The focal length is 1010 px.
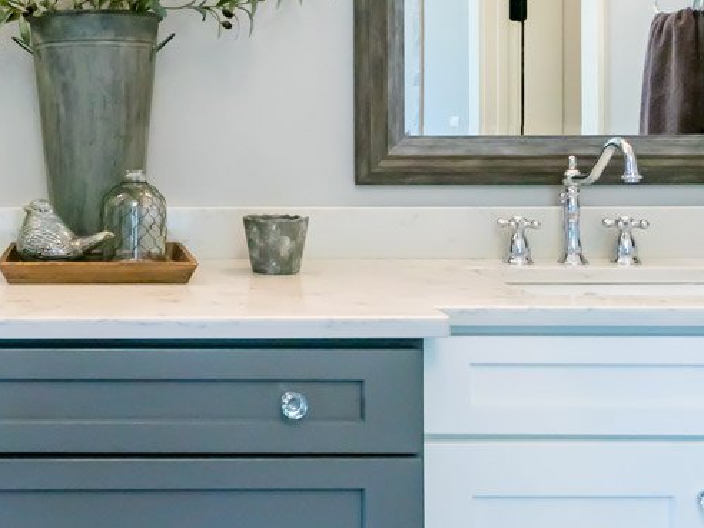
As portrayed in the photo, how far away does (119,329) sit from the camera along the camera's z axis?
124 centimetres

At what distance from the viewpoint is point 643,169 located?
77.8 inches

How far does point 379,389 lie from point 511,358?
19 centimetres

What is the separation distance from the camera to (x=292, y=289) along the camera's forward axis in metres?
1.54

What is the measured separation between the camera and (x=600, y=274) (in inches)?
72.9

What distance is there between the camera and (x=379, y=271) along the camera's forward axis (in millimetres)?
1745

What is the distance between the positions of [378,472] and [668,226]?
889 mm

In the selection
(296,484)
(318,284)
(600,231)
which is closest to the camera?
(296,484)

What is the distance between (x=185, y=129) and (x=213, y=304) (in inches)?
20.1

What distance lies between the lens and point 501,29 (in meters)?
1.88

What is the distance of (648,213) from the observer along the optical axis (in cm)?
198

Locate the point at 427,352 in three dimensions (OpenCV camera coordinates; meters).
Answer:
(0.08, 0.11, 1.38)

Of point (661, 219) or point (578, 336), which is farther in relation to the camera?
point (661, 219)

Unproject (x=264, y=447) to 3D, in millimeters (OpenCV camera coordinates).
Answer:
(-117, 227, 1305)

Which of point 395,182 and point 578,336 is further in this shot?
point 395,182

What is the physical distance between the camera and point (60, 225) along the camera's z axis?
154 cm

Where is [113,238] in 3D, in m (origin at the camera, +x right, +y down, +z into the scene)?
(-0.37, -0.04, 1.55)

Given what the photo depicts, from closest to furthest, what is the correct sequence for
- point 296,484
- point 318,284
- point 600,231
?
point 296,484
point 318,284
point 600,231

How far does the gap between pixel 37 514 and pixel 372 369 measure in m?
0.46

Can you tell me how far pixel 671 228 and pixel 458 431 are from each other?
0.77m

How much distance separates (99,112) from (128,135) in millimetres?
63

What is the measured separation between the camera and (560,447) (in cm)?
145
